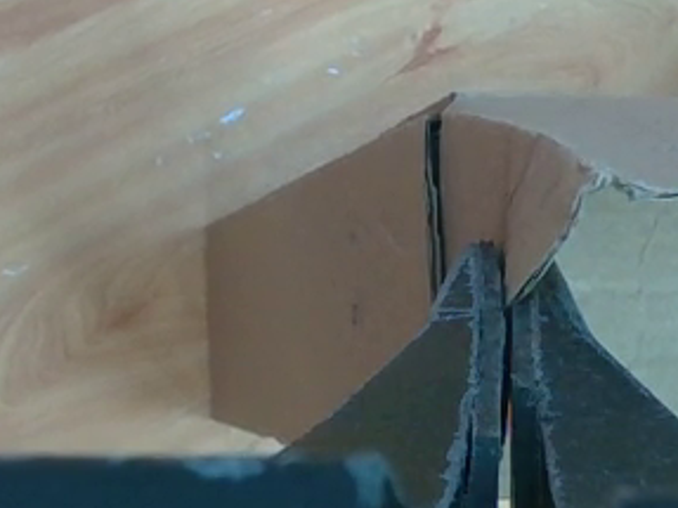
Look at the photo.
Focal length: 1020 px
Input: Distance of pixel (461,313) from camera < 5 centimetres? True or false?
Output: False
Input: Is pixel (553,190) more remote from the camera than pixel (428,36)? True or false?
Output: False
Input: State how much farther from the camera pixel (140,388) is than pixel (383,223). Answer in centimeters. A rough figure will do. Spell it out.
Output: Fourteen centimetres
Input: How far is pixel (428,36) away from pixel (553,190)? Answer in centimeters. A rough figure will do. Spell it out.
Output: Twenty-five centimetres
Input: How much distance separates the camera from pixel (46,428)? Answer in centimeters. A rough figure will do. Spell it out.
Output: Thirty-two centimetres
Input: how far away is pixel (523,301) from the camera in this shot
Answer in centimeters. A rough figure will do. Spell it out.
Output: Twelve centimetres
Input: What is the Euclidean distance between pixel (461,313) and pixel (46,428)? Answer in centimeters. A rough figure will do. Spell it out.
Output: Twenty-three centimetres
